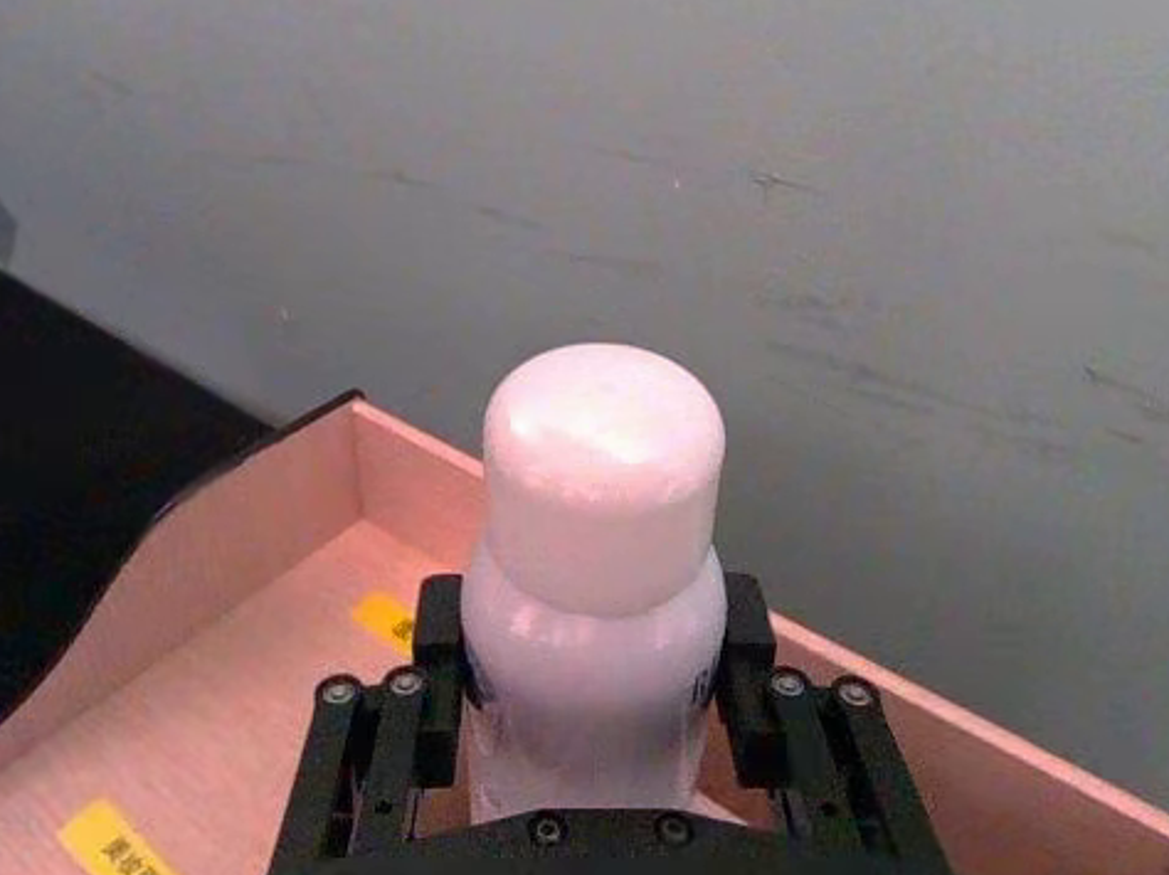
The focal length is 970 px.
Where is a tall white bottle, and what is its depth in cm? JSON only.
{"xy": [590, 587], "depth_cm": 13.0}
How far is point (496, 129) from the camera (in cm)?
38.3
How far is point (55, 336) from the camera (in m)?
0.665
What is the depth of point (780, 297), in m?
0.332
